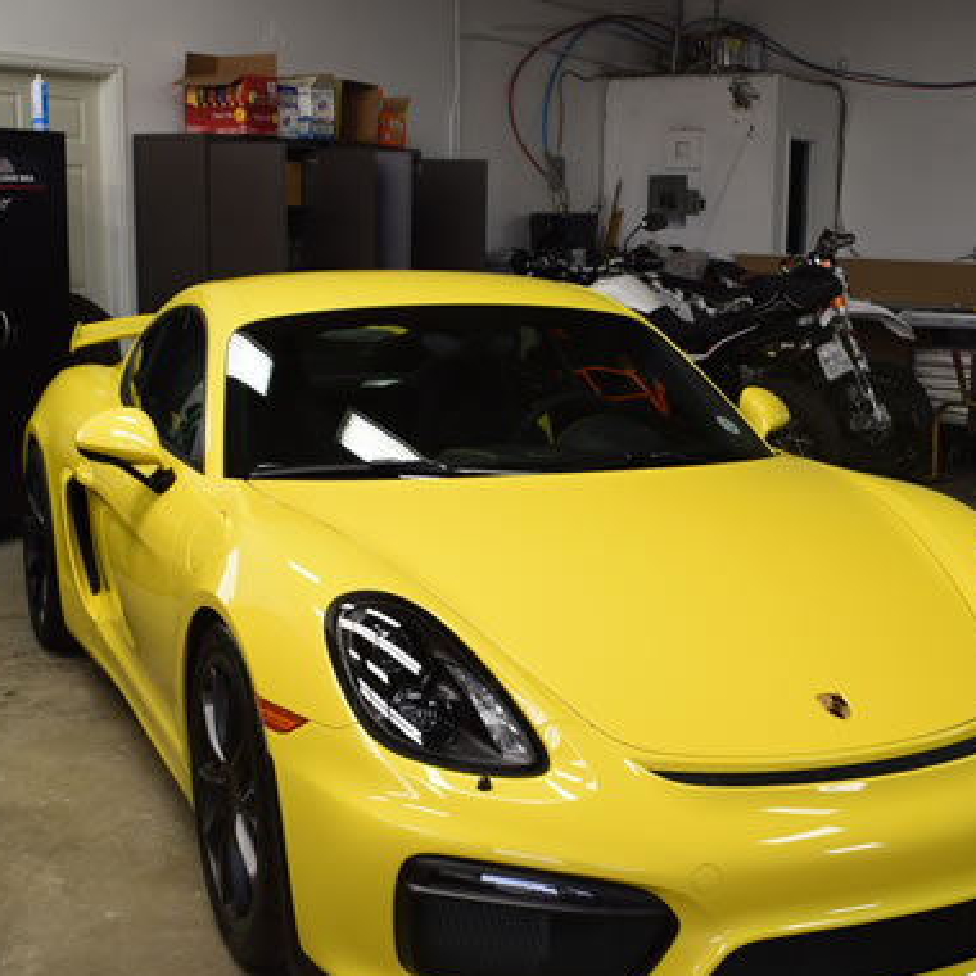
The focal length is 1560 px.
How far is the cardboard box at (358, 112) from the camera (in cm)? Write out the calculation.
Edge pixels: (360, 81), (360, 144)
Real size ~ 31.8 cm
Size in the image = 144 - 81 = 63 px
Depth = focal length * real size / size in the image = 1560 * 31.8 / 63 = 787.4 cm
